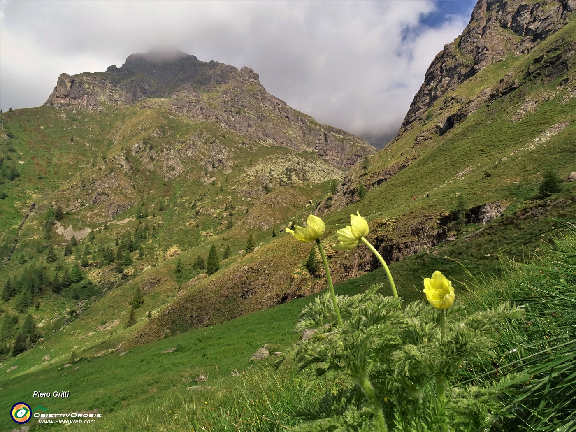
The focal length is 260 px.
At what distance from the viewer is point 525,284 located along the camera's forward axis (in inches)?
120

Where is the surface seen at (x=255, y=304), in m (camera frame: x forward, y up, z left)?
(37.50, -12.64, 4.61)

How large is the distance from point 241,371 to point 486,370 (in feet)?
49.1

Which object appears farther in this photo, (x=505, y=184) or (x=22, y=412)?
(x=505, y=184)

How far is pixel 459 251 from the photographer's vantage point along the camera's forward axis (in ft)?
71.9

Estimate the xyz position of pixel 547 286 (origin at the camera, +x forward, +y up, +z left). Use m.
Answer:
(2.44, -0.65, -2.41)

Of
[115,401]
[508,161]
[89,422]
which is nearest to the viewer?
[89,422]

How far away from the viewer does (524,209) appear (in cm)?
2089

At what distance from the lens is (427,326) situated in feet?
5.41

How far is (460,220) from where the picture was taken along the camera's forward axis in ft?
89.8

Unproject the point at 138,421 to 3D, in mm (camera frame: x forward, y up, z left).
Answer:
(6398, -5011, 3649)

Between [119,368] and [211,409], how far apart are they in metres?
34.3

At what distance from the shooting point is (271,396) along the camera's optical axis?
13.1 feet

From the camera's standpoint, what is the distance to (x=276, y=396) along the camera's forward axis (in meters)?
3.87

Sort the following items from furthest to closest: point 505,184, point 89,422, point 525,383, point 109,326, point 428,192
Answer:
point 109,326, point 428,192, point 505,184, point 89,422, point 525,383

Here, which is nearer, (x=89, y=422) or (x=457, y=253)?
(x=89, y=422)

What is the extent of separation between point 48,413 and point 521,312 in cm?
3210

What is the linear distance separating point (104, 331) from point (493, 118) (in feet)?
328

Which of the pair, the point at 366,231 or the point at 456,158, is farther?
the point at 456,158

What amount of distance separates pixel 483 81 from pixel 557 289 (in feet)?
335

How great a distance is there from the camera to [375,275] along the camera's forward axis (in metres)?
28.9

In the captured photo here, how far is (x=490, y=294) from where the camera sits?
4219 mm

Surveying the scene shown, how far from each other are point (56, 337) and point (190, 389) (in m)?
90.7
